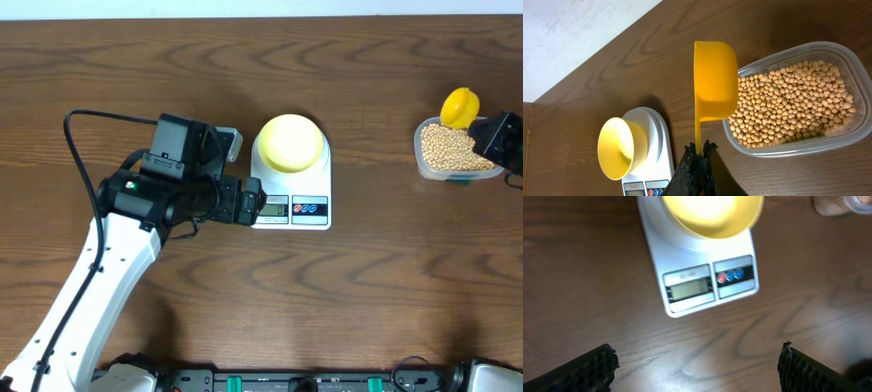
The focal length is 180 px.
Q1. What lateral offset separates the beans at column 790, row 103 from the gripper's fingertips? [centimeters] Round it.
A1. right by 12 cm

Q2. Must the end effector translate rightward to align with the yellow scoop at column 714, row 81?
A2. yes

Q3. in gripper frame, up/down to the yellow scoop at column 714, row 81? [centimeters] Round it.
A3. up by 4 cm

